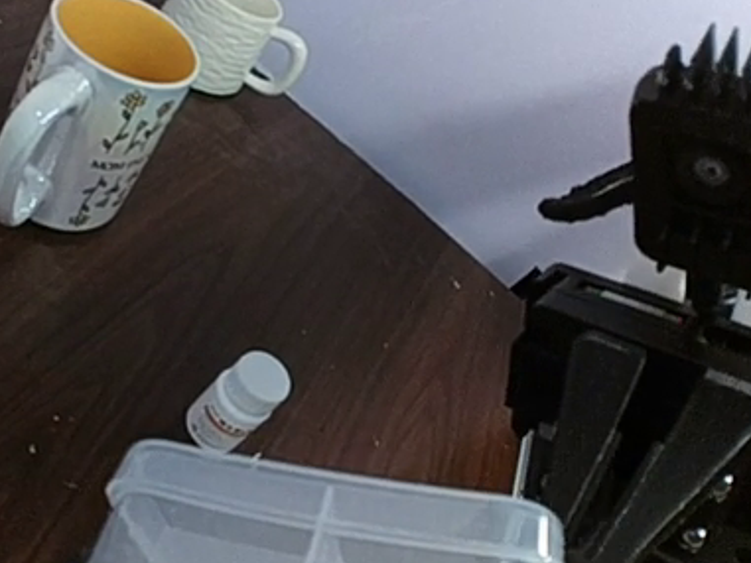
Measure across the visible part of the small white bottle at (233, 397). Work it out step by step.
Real span ≈ 3.1 cm
Edge pixels: (216, 380), (260, 424)
Span in pixels = sqrt((260 - 216)^2 + (424 - 380)^2) = 62 px
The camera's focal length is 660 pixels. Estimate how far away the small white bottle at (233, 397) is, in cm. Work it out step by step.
Depth = focal length * real span / span in pixels = 660 * 3.1 / 62 = 33.0 cm
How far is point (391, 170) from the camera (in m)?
0.719
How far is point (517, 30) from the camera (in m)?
0.606
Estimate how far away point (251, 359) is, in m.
0.319
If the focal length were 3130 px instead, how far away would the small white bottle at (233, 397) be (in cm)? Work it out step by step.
Depth = focal length * real span / span in pixels = 3130 * 3.1 / 62 = 156.5 cm
